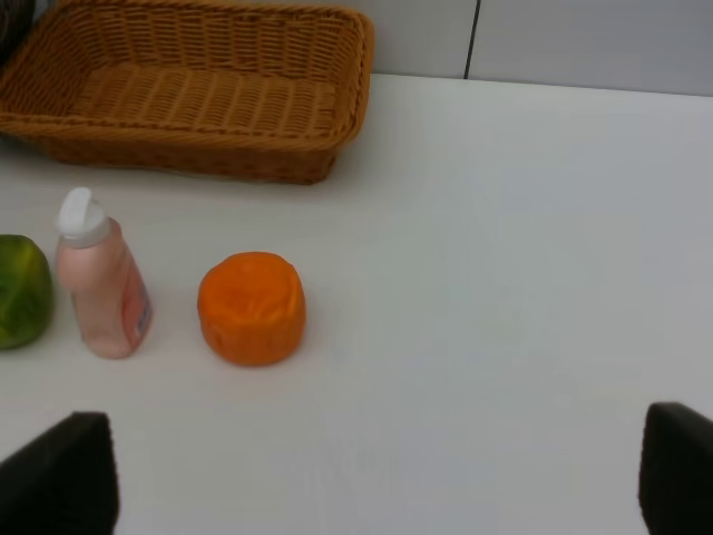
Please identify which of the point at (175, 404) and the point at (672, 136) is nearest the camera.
The point at (175, 404).

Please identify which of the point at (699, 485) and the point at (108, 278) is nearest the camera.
The point at (699, 485).

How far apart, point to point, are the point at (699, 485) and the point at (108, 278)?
Around 33.8 centimetres.

